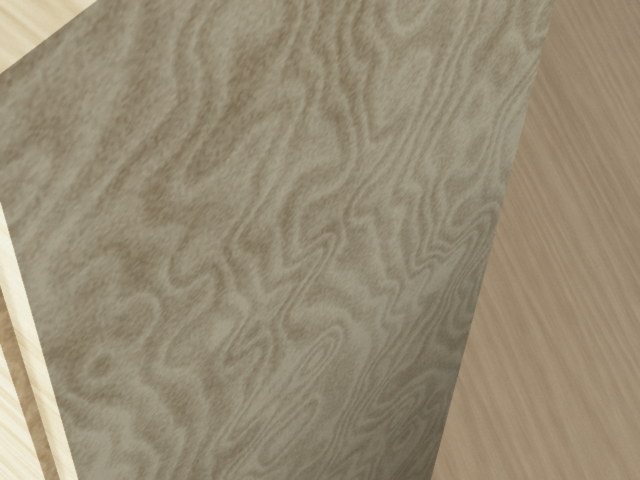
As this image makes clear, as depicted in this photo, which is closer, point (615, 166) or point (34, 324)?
point (34, 324)

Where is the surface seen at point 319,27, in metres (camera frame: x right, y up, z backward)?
(0.000, 0.039, -0.266)

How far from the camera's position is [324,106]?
290 mm

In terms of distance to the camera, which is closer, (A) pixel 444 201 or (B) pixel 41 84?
(B) pixel 41 84

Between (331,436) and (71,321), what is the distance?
0.205 metres

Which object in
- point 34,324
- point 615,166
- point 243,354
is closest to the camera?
point 34,324

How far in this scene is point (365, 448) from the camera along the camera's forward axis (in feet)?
1.634

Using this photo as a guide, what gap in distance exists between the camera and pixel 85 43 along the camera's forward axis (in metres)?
0.208

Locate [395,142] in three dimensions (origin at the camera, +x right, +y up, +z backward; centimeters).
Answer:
(1.8, 2.3, -33.5)

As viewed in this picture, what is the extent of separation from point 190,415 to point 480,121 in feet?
0.357

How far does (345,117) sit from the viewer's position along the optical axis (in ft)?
0.991

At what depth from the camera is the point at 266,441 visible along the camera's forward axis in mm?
400

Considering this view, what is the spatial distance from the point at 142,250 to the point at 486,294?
0.686 m

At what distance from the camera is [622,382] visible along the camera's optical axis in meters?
0.904

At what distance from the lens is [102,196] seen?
24.0 centimetres

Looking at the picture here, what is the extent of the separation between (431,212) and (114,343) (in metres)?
0.135

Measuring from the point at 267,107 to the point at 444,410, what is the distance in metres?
0.315

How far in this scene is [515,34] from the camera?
1.167 feet

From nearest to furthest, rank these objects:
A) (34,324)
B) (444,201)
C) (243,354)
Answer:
(34,324)
(243,354)
(444,201)

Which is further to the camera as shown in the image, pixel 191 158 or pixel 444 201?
pixel 444 201

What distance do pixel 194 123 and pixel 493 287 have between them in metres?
0.703

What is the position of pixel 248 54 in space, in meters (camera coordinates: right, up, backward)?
(-0.012, 0.032, -0.250)

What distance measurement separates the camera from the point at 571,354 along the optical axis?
913 millimetres
